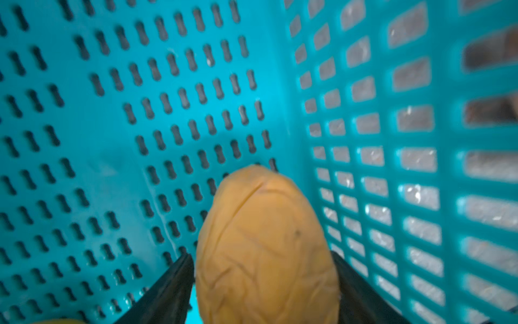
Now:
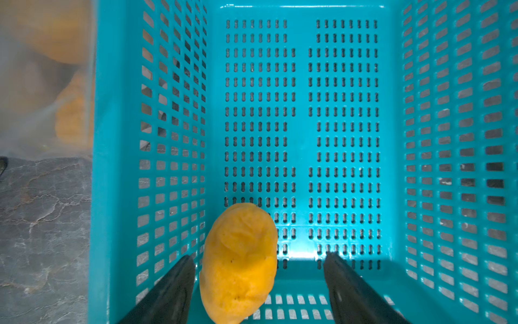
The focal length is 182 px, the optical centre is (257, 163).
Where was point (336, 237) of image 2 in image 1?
hidden
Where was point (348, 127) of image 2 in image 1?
[193, 95]
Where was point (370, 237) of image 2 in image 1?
hidden
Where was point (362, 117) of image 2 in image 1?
[216, 65]
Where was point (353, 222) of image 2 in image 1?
hidden
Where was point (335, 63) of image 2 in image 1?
out of view
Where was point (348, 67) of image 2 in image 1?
out of view
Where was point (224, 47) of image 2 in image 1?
out of view
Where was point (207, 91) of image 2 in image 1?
out of view
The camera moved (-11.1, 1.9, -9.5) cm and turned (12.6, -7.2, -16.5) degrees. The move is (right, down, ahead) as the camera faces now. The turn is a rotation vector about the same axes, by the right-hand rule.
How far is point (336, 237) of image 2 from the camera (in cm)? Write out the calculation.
In image 1: hidden, so can't triangulate
Estimated depth ≈ 19.5 cm
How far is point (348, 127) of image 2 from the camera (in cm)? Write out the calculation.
In image 1: (193, 95)
Lens distortion: small
With the camera's turn undone = (193, 95) rotated by (-12.6, 7.2, 16.5) degrees = (235, 128)
Shift in x = 235 − 348 = -113 px
Pixels from centre = 235 − 257 = -22 px
Depth = (focal length × move right − pixels from centre × move ahead) / shift = (182 × (-11.1) − (-22) × (-9.5)) / (-113) = (-2020.2 − 209) / (-113) = -2229.2 / (-113) = 19.7 cm
